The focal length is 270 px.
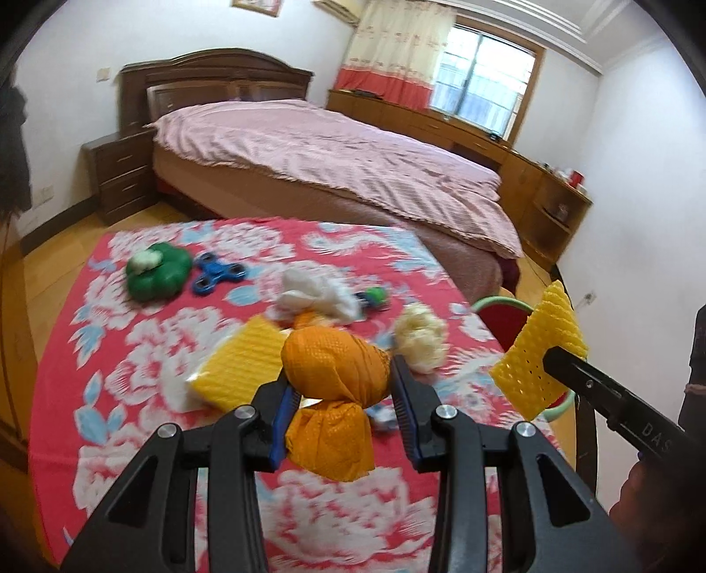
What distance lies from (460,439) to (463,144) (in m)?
3.19

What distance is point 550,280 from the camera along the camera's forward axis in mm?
1913

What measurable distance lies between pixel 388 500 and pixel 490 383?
0.18m

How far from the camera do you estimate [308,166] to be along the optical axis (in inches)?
35.83

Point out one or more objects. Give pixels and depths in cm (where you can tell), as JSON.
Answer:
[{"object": "blue spinner", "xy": [218, 273], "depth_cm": 29.4}, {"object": "bench", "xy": [110, 353]}, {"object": "cream crumpled wad", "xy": [418, 335], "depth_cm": 25.0}, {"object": "green pumpkin-shaped toy", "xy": [159, 269], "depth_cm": 24.9}]

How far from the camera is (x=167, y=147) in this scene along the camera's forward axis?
105.9cm

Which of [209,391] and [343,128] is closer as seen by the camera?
[209,391]

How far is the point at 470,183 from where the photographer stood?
1.20 metres

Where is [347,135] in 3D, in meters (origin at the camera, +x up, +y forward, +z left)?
(0.991, 1.519, 0.016)

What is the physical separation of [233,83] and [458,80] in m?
2.68

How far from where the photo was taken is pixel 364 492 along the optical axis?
0.17 meters

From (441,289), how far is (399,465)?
265 mm

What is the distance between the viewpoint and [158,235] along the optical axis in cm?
33.3

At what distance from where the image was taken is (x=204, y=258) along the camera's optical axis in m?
0.31

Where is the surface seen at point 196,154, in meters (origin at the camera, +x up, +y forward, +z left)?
(0.654, 1.019, 0.732)

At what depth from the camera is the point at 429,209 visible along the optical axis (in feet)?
2.63

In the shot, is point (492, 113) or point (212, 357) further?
point (492, 113)

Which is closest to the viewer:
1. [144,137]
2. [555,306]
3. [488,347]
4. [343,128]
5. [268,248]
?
[555,306]
